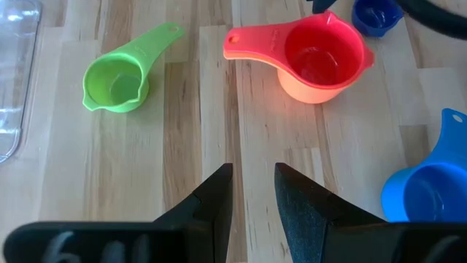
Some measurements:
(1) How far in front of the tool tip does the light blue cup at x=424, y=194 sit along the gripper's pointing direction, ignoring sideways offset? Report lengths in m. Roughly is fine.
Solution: 0.11 m.
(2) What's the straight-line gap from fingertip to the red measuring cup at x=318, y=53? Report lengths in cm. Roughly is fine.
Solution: 22 cm.
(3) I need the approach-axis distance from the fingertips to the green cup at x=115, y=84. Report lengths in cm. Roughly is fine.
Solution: 18 cm.
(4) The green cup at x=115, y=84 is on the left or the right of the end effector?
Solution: Left.
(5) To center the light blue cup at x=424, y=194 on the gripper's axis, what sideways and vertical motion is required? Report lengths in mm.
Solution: 186 mm right and 87 mm down.
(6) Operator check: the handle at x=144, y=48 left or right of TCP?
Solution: Left.
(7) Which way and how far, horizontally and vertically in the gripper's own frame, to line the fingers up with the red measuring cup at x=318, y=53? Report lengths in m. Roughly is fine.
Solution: 0.09 m right and 0.05 m up.
